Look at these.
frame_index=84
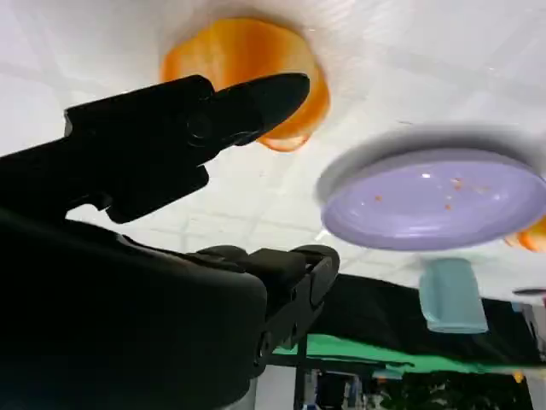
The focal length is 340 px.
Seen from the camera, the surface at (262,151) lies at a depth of 278 millimeters.
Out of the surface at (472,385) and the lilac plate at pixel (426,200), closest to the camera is the lilac plate at pixel (426,200).
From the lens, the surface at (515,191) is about 284 millimeters away.
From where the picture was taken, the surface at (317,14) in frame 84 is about 167 millimeters away.
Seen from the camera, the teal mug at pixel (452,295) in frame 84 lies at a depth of 472 millimeters.
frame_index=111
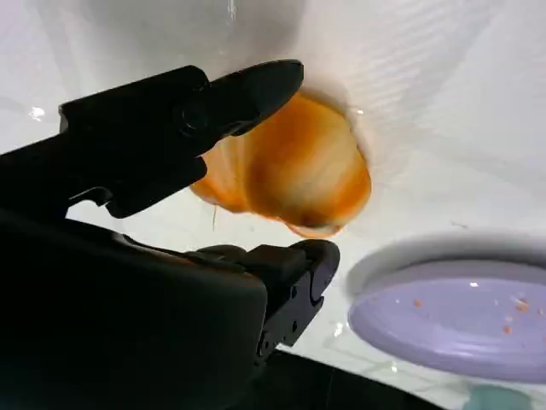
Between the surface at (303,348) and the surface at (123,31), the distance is 447 millimeters.
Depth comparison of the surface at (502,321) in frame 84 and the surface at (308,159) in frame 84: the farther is the surface at (502,321) in frame 84.
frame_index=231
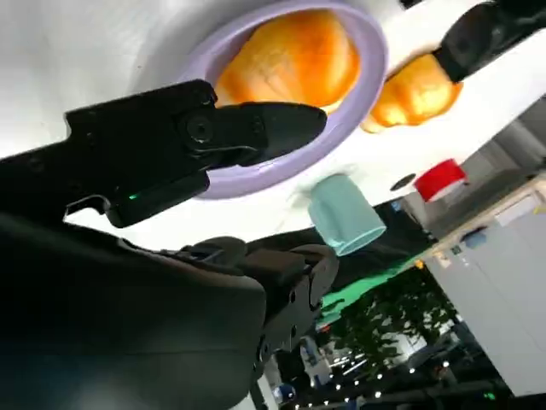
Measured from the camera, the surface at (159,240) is 392 millimeters away.
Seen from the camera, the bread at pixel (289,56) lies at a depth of 186 millimeters.
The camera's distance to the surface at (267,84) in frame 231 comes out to 192 millimeters.
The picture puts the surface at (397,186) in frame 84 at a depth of 311 millimeters.
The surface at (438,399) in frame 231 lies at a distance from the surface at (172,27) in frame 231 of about 4898 millimeters.
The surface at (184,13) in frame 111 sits 139 millimeters from the camera.
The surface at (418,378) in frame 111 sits 457 millimeters from the camera.
